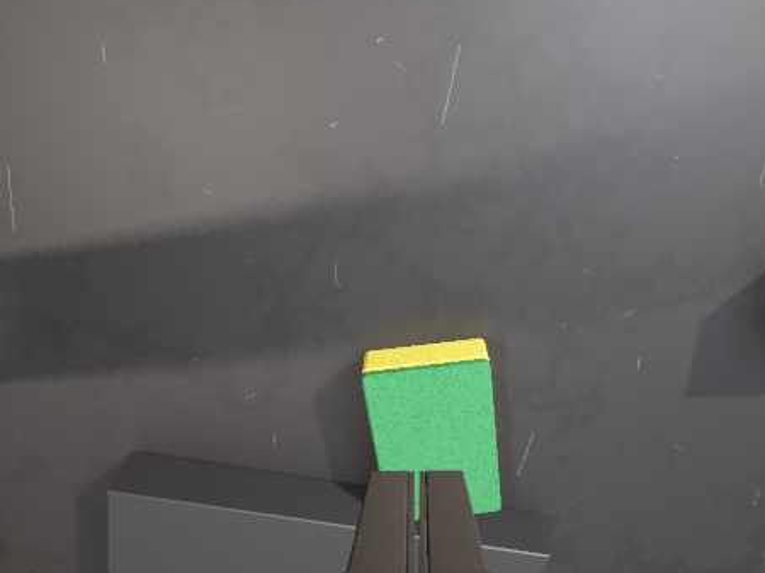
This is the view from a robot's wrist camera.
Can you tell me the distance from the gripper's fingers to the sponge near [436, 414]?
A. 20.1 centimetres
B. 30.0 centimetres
A. 20.1 centimetres
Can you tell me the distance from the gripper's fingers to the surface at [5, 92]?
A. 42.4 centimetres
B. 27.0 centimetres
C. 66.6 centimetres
B. 27.0 centimetres
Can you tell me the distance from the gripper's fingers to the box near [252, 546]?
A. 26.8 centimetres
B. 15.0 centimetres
A. 26.8 centimetres
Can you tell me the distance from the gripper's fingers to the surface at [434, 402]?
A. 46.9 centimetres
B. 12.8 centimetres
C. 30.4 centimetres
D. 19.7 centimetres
D. 19.7 centimetres
